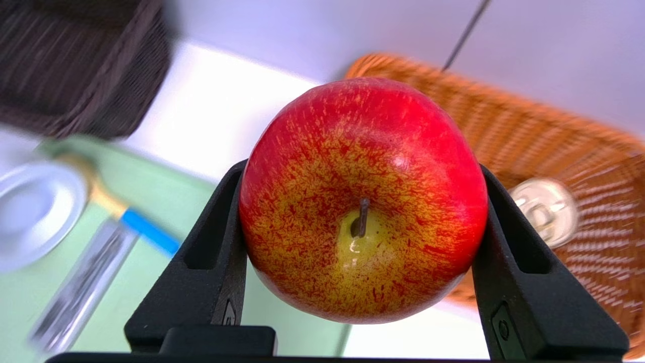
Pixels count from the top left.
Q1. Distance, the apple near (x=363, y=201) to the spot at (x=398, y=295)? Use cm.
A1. 2.8 cm

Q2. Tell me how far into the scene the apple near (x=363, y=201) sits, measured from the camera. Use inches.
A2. 3.3 in

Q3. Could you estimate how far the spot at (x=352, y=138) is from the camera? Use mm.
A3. 78 mm

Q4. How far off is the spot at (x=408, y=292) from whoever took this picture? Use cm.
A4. 8.8 cm

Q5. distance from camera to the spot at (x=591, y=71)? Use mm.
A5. 258 mm

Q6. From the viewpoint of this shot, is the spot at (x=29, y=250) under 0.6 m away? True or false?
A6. True

